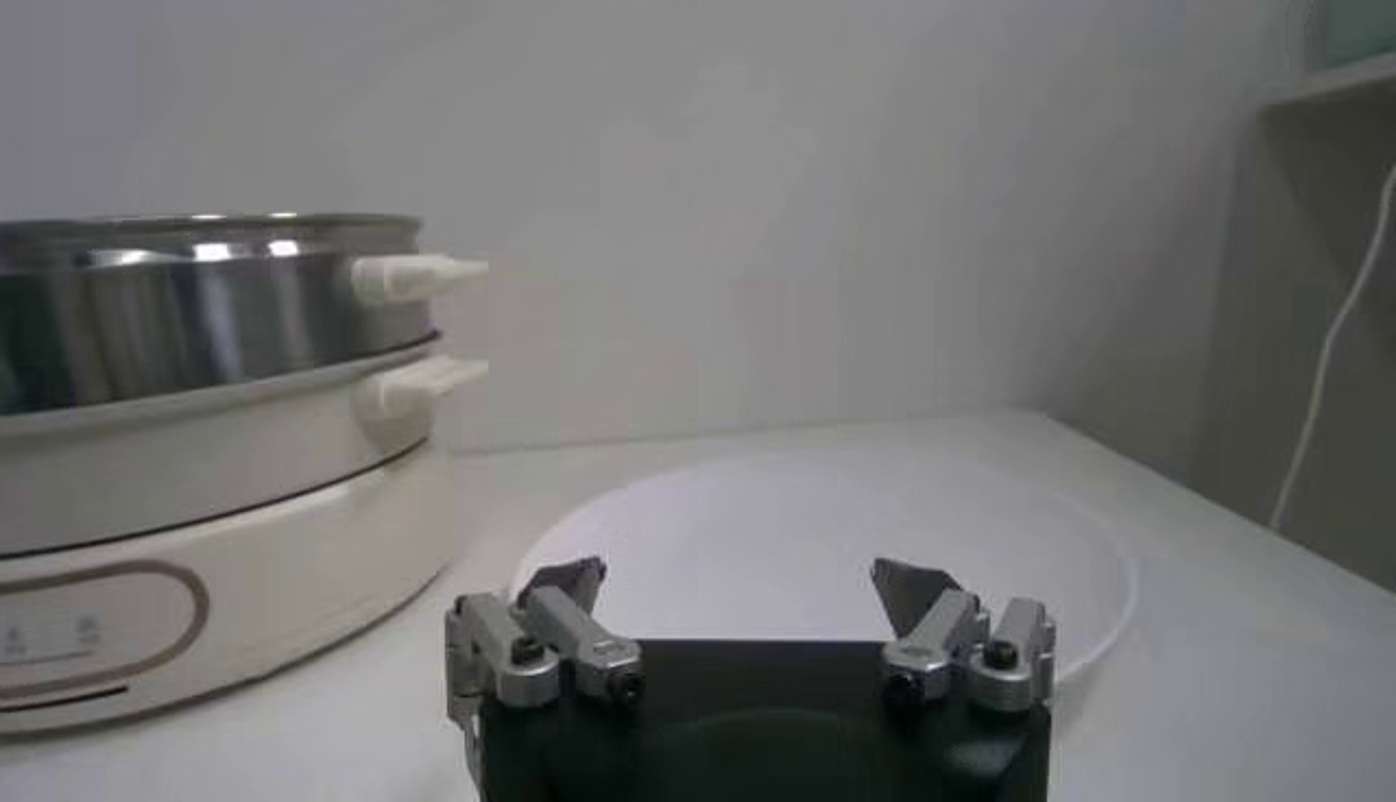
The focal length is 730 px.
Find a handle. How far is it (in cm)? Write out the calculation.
Position in the image: (408, 277)
Edge pixels: (352, 281), (463, 281)
Size in the image = 463 − 352 = 111 px
Physical size ≈ 5.4 cm
Depth = focal length × physical size / size in the image = 730 × 5.4 / 111 = 35.5 cm
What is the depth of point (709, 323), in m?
0.714
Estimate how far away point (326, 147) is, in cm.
67.4
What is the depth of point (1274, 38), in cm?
65.2
